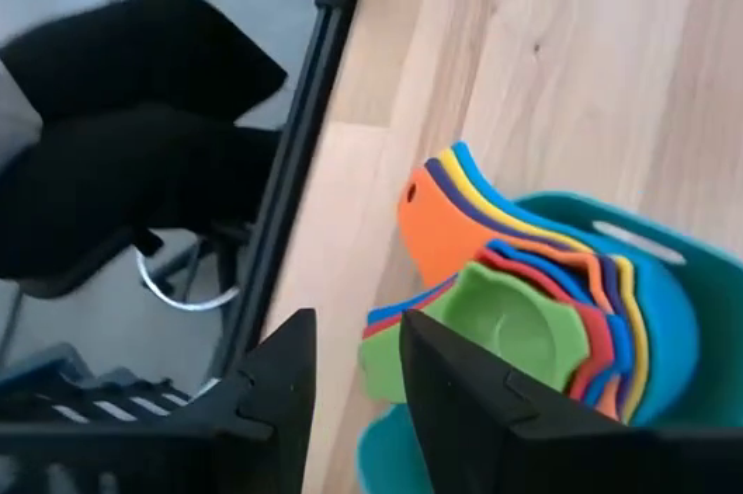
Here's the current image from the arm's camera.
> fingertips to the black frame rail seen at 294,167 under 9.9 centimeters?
no
